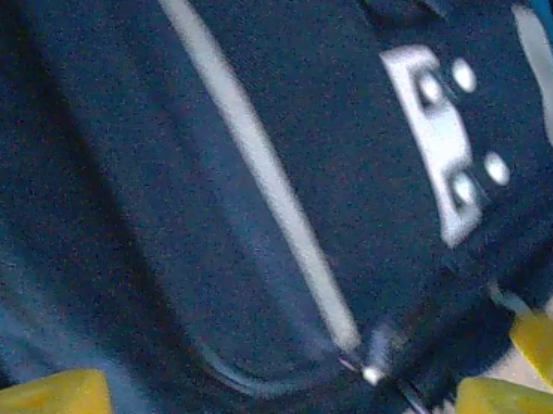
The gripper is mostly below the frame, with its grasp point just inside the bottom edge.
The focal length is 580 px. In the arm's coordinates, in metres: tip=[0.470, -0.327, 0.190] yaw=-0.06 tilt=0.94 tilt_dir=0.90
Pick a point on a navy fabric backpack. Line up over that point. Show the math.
Navy fabric backpack: pixel (193, 118)
Going straight down, the gripper lands at: (55, 372)
Gap right in the image ≈ 0.040 m
Gap up in the image ≈ 0.094 m
Image right, in the arm's axes = (cos(yaw), sin(yaw)) = (cos(-0.06), sin(-0.06)) = (0.998, -0.060)
Image up, in the arm's axes = (-sin(yaw), cos(yaw)) = (0.060, 0.998)
Move = gap right × image right + gap up × image up = 0.040 × (0.998, -0.060) + 0.094 × (0.060, 0.998) = (0.046, 0.091) m
Target = tip + move = (0.470, -0.327) + (0.046, 0.091) = (0.516, -0.236) m
Length of the move = √(0.046² + 0.091²) = 0.102 m
Lined up before moving (within 0.02 m)? 0.102 ≥ 0.02, so no
